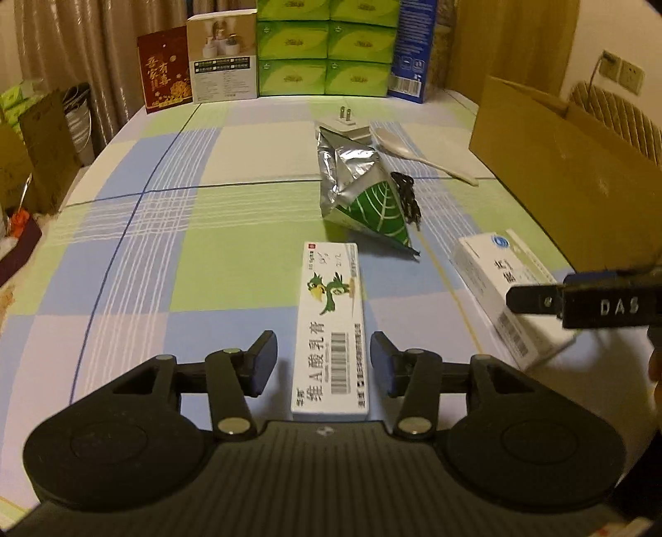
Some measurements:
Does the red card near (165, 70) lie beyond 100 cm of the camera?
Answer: No
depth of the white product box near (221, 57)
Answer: Approx. 46.4 cm
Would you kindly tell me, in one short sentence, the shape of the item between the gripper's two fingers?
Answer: It is a long, narrow rectangular box.
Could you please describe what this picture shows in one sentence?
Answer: A black gripper is positioned over a table with a checked cloth, where various boxes, a shiny packet and a spoon are laid out, with more packages at the far end.
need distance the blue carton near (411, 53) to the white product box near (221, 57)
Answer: Approx. 37.9 cm
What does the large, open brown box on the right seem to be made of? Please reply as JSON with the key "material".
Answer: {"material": "cardboard"}
